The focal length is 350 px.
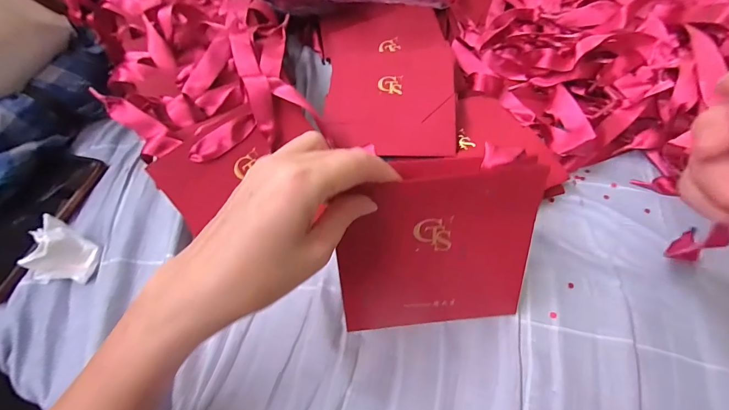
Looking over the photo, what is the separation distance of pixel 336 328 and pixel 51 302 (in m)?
0.26

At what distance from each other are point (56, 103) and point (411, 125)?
403mm

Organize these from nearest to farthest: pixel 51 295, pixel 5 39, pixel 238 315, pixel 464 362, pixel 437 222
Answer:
1. pixel 238 315
2. pixel 437 222
3. pixel 464 362
4. pixel 51 295
5. pixel 5 39

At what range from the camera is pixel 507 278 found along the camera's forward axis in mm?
268

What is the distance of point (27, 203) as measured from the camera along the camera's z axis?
38.3 centimetres

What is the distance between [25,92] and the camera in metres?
0.39

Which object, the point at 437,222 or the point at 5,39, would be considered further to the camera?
the point at 5,39

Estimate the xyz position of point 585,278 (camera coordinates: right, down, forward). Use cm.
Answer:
(19.2, 6.4, 30.3)

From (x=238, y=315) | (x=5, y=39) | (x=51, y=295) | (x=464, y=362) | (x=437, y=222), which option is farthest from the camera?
(x=5, y=39)

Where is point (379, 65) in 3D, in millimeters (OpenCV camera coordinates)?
(18, -170, 423)

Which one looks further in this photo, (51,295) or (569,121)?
(569,121)

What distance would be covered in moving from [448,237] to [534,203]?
0.06 meters

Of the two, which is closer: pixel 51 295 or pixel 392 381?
pixel 392 381

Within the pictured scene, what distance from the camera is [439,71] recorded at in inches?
15.45

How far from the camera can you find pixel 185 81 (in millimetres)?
349

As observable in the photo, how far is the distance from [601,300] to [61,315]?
46.8cm

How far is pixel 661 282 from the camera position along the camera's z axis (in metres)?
0.29

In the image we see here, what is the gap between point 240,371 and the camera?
0.905 feet

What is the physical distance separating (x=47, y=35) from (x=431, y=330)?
527 millimetres

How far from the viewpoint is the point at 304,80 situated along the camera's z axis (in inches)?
17.85

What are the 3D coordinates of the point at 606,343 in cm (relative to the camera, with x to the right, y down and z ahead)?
(19.0, 10.9, 27.3)

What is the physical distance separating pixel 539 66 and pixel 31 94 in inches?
22.38

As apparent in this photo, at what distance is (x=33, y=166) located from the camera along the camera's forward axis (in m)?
0.38
